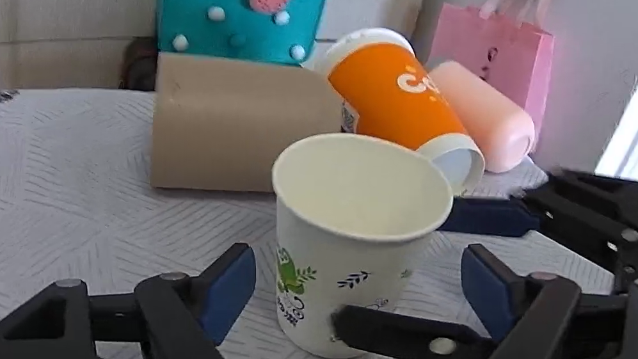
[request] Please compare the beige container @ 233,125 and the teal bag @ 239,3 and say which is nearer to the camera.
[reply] the beige container
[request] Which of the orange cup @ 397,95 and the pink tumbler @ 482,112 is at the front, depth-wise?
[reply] the orange cup
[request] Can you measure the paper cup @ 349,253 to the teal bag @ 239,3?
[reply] ~0.69 meters
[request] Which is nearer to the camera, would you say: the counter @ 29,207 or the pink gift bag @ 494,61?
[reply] the counter
